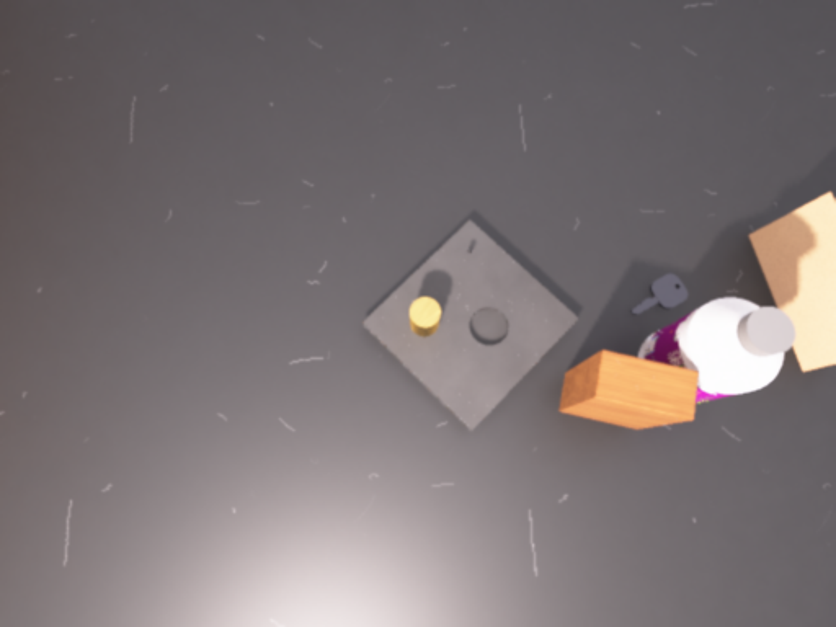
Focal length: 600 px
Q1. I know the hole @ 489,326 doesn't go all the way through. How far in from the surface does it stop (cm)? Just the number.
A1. 0.8

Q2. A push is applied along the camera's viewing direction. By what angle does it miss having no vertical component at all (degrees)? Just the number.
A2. 76

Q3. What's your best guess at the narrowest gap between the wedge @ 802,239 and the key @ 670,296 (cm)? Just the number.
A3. 7.3

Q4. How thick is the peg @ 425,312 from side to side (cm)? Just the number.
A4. 2.4

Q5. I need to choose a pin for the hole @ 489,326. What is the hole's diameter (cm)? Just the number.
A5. 3.3

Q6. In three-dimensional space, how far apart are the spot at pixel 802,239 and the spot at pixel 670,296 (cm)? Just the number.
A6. 11.0

